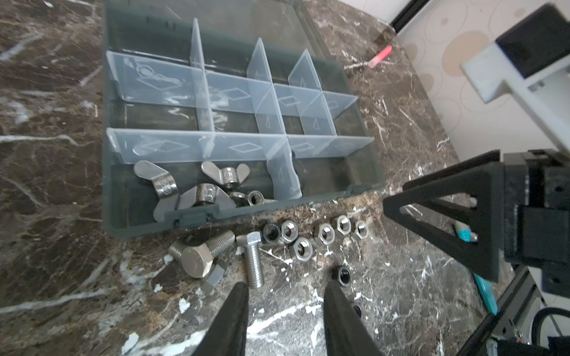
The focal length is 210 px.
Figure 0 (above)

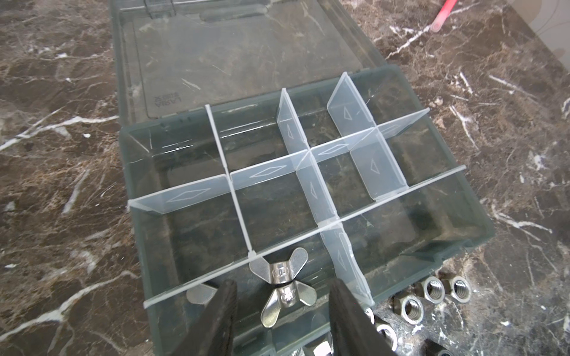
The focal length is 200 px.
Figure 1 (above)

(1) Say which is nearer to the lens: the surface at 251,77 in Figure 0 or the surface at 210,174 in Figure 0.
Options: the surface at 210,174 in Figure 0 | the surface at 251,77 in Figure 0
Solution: the surface at 210,174 in Figure 0
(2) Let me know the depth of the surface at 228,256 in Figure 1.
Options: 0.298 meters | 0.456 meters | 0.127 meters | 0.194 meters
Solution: 0.194 meters
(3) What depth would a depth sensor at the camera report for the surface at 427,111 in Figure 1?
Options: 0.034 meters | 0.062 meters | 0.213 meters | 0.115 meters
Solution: 0.213 meters
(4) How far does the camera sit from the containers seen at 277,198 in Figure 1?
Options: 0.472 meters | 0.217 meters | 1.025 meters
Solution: 0.217 meters
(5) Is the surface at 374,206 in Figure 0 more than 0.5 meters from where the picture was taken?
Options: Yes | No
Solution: No
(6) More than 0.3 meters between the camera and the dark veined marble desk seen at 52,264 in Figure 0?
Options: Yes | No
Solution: No
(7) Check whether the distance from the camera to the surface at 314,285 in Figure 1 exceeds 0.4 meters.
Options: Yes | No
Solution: No
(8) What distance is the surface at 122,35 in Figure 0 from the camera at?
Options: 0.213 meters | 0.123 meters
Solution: 0.213 meters
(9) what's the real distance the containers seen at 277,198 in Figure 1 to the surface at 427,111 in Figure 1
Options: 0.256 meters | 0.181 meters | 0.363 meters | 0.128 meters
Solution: 0.181 meters
